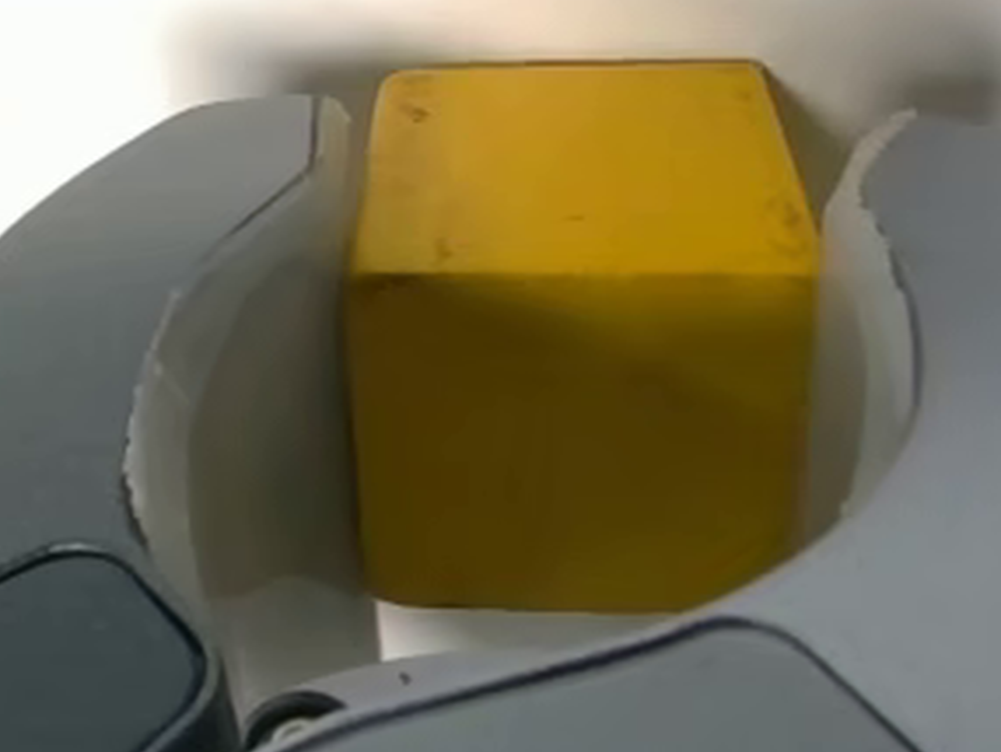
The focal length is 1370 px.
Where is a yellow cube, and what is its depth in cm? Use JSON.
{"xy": [586, 323], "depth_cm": 11.3}
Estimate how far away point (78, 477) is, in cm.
7.9
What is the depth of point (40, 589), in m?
0.07
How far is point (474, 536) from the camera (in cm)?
12.4
